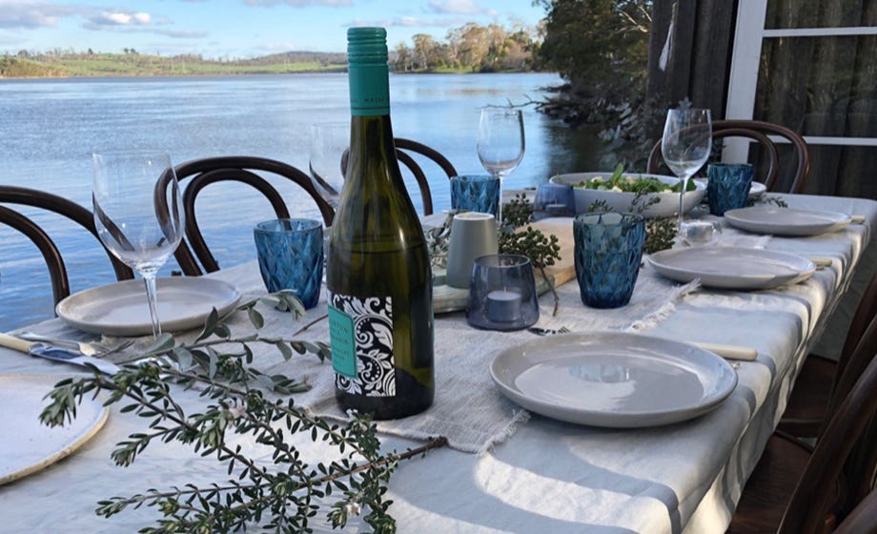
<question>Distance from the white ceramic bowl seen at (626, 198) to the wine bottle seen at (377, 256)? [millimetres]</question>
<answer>871</answer>
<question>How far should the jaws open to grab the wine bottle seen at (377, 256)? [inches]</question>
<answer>3.2</answer>
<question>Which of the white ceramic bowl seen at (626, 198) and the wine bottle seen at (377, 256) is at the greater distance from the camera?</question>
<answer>white ceramic bowl</answer>
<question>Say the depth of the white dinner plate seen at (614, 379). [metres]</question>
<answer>0.942</answer>
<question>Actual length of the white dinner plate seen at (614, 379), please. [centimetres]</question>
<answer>22.2</answer>
